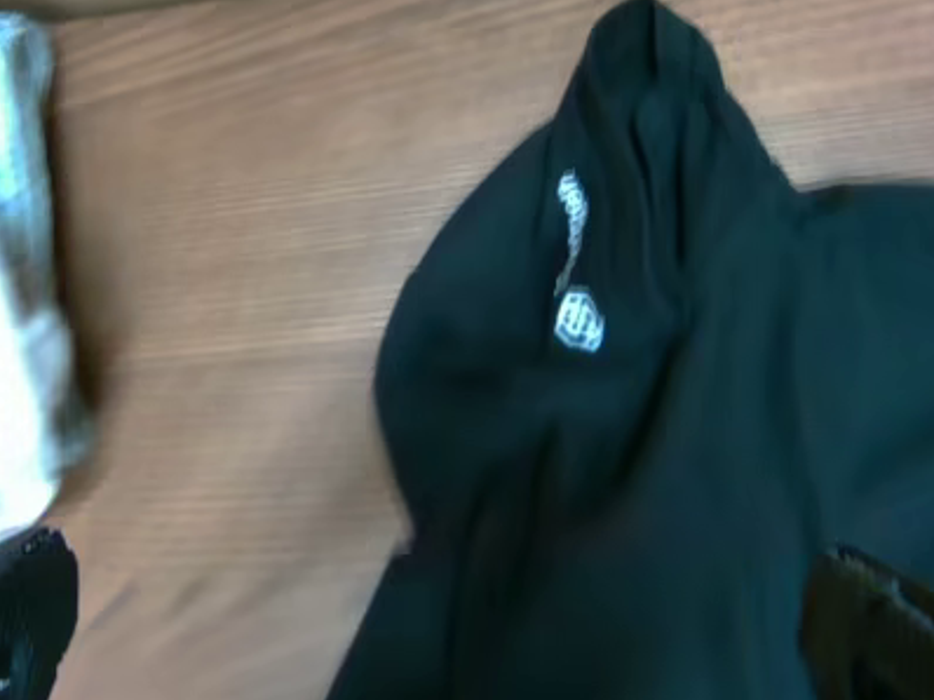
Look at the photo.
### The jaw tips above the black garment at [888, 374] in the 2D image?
No

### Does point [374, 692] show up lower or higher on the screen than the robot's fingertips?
Lower

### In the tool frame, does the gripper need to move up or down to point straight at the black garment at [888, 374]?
Down

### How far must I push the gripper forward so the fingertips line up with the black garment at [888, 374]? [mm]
Approx. 175 mm

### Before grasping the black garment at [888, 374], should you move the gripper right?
Yes

